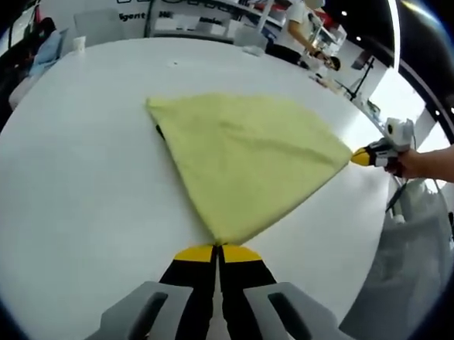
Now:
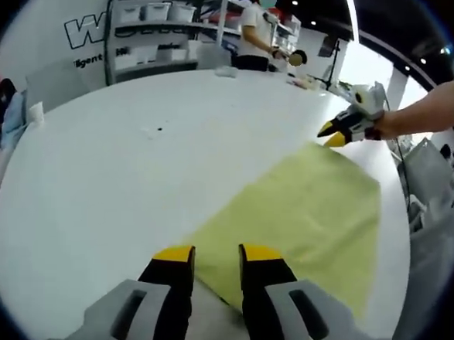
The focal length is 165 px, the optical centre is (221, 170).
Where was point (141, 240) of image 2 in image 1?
[133, 102]
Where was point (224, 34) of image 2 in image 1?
[266, 22]
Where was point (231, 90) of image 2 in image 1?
[248, 61]
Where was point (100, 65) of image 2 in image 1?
[141, 22]
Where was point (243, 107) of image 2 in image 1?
[248, 71]
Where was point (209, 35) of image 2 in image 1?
[251, 19]
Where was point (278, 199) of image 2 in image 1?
[237, 109]
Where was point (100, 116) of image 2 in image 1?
[134, 52]
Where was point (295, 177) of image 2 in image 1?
[261, 108]
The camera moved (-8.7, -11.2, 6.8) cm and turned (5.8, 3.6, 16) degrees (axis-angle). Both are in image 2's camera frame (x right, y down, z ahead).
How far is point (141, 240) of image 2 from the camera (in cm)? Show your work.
In image 1: (133, 102)
Lens distortion: too large to triangulate
Estimated depth ≈ 14.2 cm
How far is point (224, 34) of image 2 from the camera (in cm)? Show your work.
In image 1: (266, 22)
Lens distortion: too large to triangulate
Estimated depth ≈ 239.4 cm
